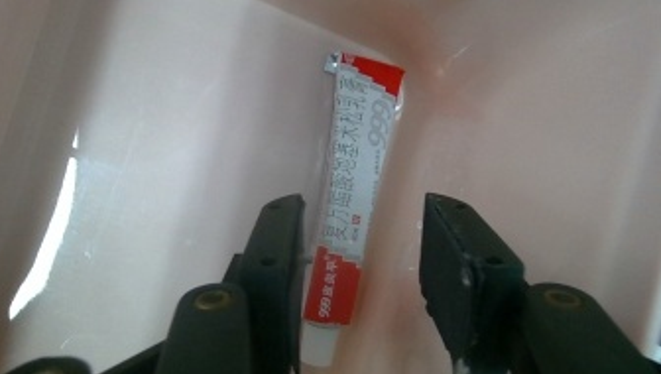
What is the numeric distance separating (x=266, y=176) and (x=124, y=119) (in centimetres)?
5.8

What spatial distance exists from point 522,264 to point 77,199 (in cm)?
15.0

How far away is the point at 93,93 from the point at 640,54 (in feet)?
0.55

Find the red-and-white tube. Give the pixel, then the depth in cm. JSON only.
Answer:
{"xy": [353, 189], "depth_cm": 18.6}

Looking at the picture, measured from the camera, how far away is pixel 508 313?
7.4 cm

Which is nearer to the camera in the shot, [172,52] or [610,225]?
[610,225]

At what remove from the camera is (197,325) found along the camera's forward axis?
0.06 metres

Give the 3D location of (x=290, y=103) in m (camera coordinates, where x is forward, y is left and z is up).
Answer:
(0.180, 0.017, 0.035)

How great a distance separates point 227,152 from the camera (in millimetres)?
172

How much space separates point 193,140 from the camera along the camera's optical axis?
16.7cm

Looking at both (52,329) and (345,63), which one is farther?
(345,63)

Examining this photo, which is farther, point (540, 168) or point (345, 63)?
point (345, 63)

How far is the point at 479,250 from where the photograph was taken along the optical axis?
0.08m

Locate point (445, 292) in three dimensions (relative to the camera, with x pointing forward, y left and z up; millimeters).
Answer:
(85, -23, -21)

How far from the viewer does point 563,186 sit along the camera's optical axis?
104 millimetres

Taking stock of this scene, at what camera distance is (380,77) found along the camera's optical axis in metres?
0.19

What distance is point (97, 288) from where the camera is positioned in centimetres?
15.7

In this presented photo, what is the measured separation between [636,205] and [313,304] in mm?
117
